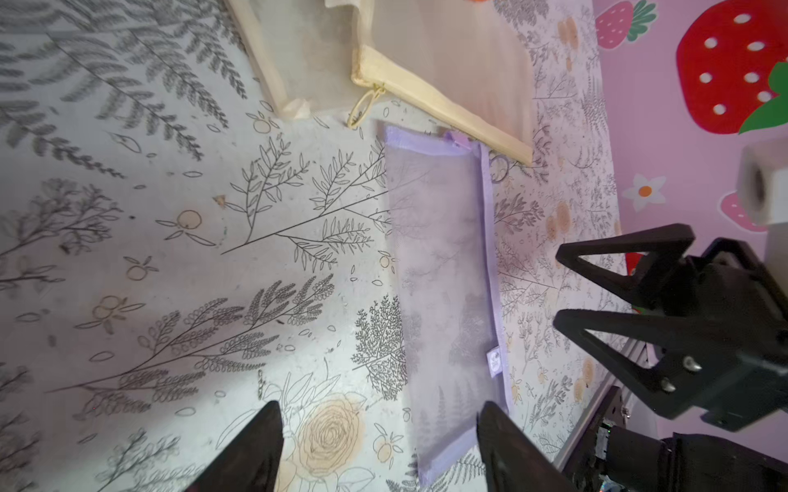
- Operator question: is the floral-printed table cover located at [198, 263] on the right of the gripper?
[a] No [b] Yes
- a
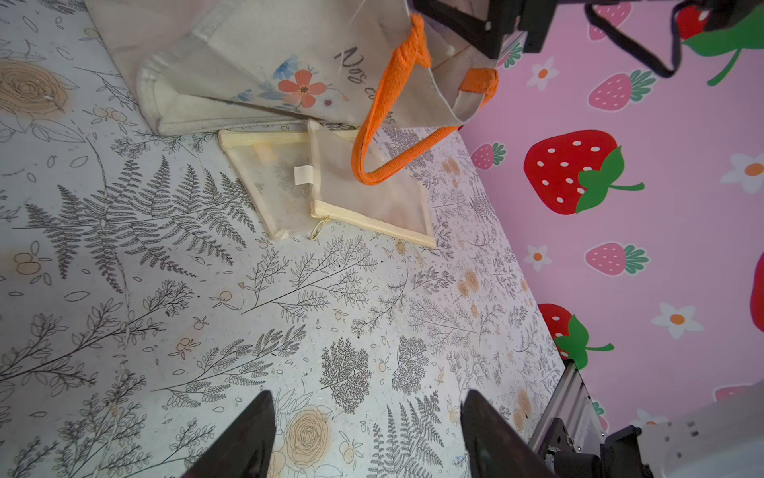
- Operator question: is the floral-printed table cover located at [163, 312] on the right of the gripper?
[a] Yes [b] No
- b
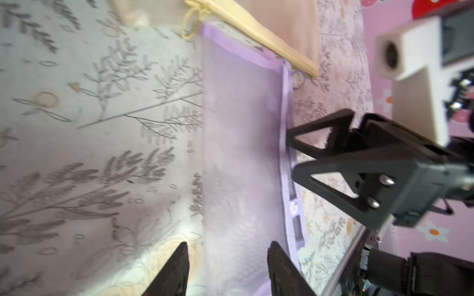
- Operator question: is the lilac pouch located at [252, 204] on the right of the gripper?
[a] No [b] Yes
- b
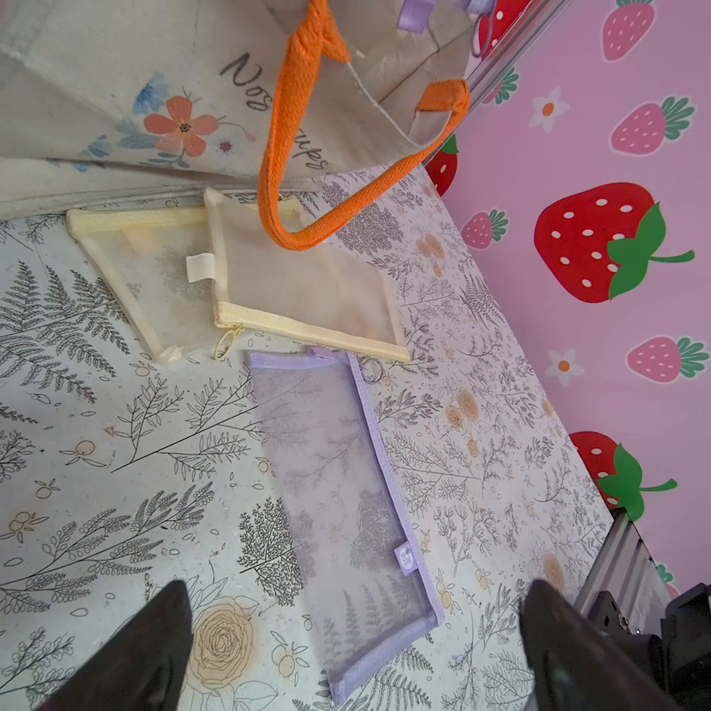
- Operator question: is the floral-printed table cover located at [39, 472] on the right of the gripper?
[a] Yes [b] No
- b
